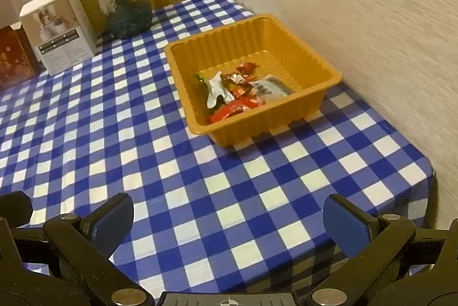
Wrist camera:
Sorting detections by x ascending, would the jar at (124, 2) come before or after an object sitting exactly at the image centre?
Before
In the picture, is moving to the jar from the centre a move away from or towards the right edge?
Away from
